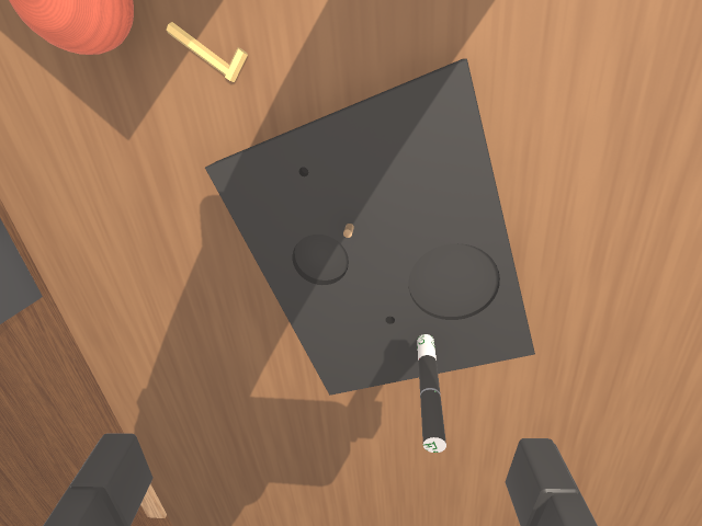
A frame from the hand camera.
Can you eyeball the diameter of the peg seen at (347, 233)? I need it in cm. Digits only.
0.4

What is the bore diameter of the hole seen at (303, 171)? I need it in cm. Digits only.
0.5

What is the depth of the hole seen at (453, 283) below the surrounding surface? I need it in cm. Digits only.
0.3

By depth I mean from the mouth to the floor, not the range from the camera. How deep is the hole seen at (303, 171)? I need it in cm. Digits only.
0.6

